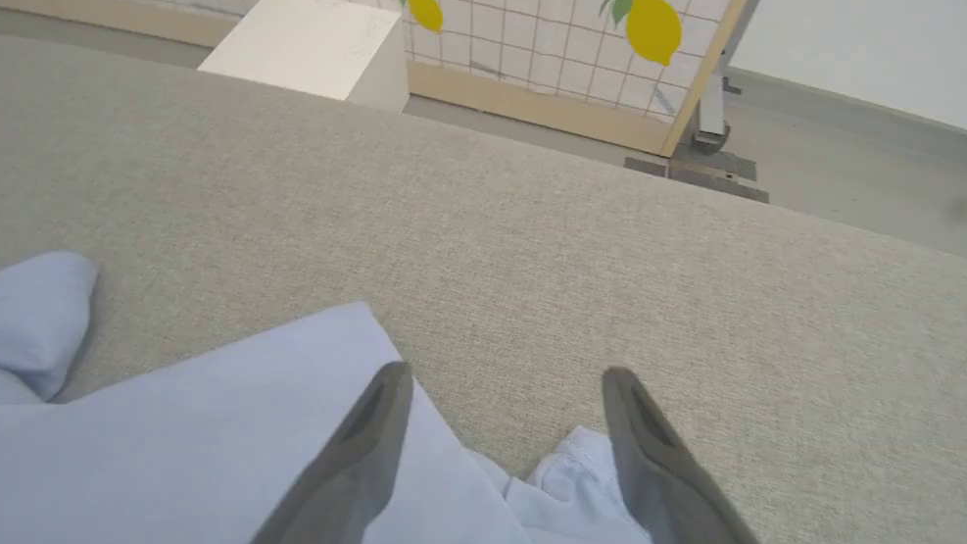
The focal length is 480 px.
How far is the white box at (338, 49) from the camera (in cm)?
63.9
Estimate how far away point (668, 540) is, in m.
0.074
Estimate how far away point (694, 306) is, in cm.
25.1
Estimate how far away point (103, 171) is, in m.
0.269
